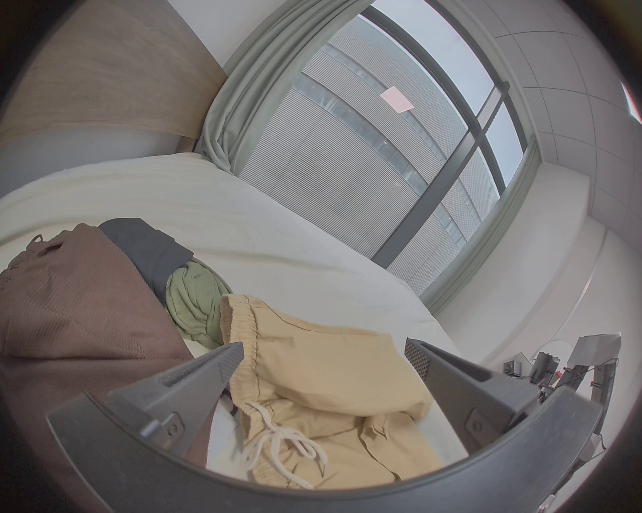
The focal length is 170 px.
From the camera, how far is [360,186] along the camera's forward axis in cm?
121.2

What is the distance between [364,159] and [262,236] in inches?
39.40

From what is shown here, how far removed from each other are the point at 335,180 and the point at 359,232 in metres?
0.47

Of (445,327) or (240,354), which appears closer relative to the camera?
(240,354)

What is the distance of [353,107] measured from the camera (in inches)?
35.93

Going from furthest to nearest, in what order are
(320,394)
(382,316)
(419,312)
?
(419,312)
(382,316)
(320,394)

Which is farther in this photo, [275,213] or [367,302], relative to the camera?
[275,213]

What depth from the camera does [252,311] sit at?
195 mm

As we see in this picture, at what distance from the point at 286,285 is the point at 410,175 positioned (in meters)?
1.37

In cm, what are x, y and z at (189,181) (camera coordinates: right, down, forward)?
(-44.7, -25.8, 47.4)

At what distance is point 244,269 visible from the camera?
33.8 cm

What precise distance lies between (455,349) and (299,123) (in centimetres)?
173.8

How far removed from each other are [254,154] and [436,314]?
2.35 m

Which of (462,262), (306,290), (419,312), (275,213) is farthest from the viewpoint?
(462,262)

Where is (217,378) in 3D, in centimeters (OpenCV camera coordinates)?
(-4.6, 5.5, 6.0)

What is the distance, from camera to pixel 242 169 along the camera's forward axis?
943mm

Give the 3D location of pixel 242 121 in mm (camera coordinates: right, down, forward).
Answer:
(-418, -720, 725)

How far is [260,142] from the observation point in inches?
36.58

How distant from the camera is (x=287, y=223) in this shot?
771 millimetres

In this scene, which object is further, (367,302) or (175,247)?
(367,302)

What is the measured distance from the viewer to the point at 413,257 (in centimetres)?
148.6

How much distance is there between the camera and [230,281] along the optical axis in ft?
0.95

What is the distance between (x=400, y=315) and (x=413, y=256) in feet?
3.13
